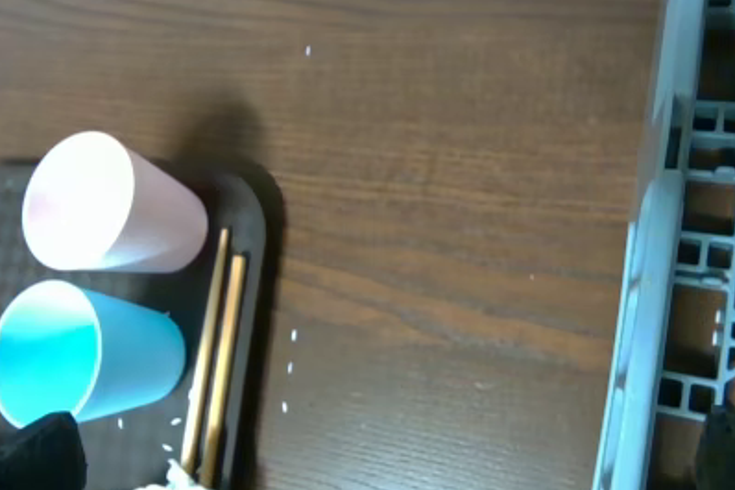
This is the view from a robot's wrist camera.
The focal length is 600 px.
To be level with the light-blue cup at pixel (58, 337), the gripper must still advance 21.8cm.
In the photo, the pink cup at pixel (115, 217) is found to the left of the gripper.
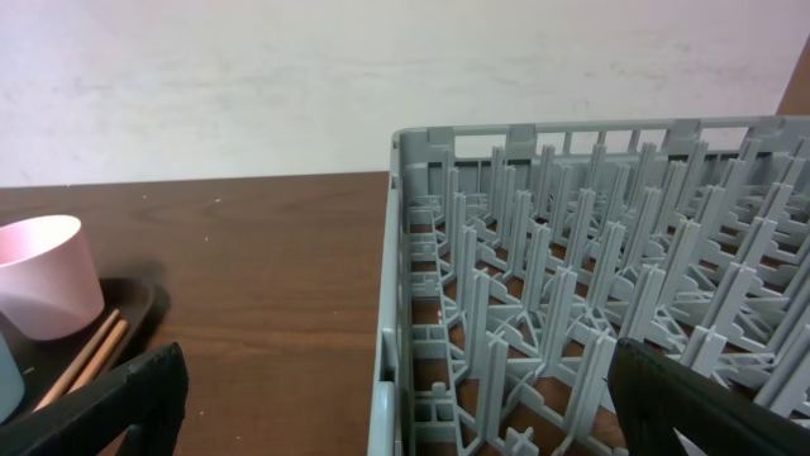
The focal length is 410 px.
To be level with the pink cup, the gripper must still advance 19.1cm.
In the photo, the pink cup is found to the left of the gripper.
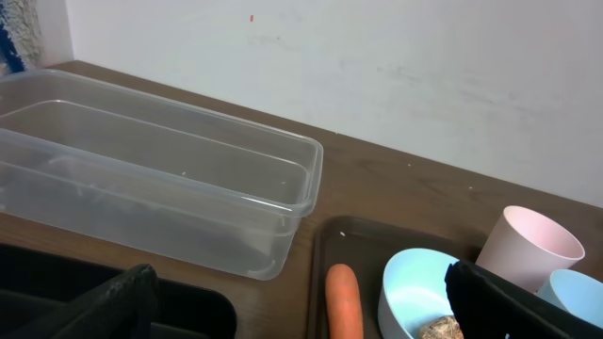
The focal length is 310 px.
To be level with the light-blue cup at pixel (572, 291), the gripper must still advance 12.1cm.
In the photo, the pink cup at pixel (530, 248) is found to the right of the gripper.
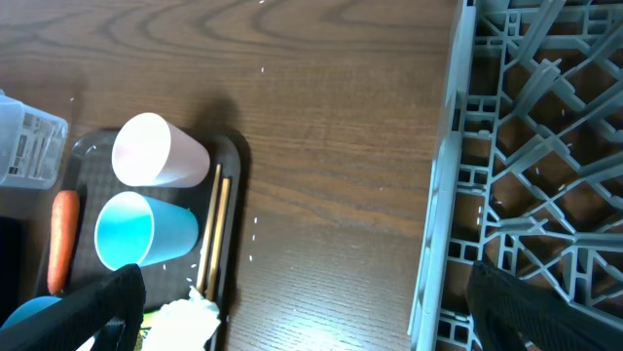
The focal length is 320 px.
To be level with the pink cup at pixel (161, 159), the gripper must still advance 22.4cm.
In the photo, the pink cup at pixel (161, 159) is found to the left of the gripper.
